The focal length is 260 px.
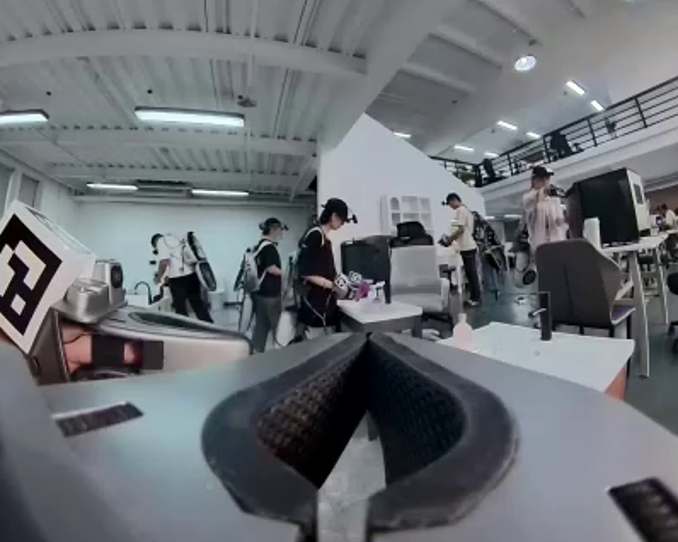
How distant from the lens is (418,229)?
2.486 m

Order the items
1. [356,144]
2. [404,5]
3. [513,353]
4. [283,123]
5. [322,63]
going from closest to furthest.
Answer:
[513,353] → [404,5] → [322,63] → [283,123] → [356,144]

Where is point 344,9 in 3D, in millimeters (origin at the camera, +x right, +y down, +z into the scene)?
(-9, -1916, 1301)

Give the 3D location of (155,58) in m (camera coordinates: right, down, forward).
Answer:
(-1.824, -1.851, 1.650)

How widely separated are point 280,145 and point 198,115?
1.581m

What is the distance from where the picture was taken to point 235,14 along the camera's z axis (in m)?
1.291

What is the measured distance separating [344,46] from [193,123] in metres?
2.460

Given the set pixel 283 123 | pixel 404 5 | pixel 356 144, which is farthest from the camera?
pixel 356 144

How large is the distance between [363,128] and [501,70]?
17.513 ft

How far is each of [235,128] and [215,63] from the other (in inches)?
55.24

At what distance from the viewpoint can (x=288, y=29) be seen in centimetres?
150.6

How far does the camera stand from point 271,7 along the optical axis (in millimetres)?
1265

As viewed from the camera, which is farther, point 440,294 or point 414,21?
point 440,294

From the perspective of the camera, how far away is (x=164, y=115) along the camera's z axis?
6.990 ft

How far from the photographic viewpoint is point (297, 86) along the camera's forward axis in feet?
7.566

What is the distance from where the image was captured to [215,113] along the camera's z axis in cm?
224.9

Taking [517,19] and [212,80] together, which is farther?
[517,19]

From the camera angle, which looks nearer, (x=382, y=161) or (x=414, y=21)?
(x=414, y=21)

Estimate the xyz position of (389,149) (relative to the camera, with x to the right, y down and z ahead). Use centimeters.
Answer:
(97.7, -238.2, 460.7)

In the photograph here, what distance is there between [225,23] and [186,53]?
0.407 meters

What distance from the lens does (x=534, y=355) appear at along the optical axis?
2.369 ft

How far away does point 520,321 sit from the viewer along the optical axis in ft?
8.027

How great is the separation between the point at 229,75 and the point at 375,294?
257.0 cm
